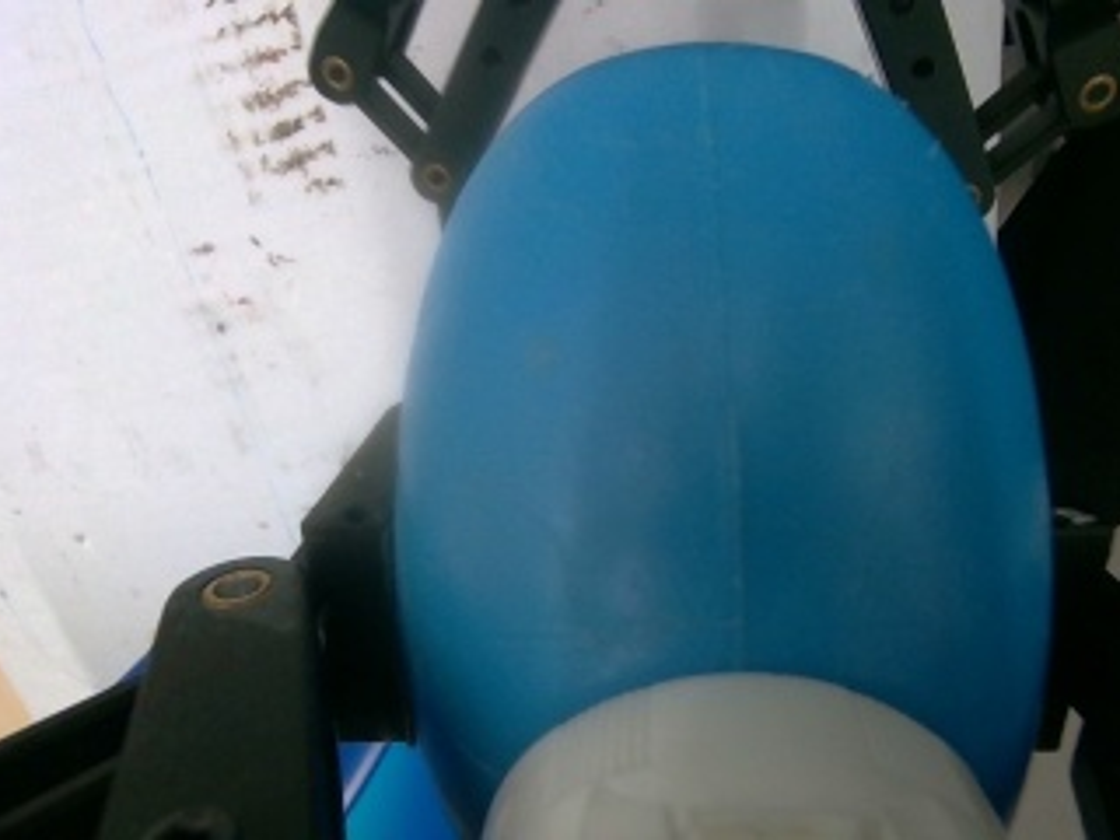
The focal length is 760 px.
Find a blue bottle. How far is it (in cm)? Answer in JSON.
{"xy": [729, 435], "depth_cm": 6.3}
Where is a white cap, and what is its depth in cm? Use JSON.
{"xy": [747, 771], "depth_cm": 5.0}
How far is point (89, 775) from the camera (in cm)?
6.6
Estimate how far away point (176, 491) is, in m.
0.346
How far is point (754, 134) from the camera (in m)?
0.069
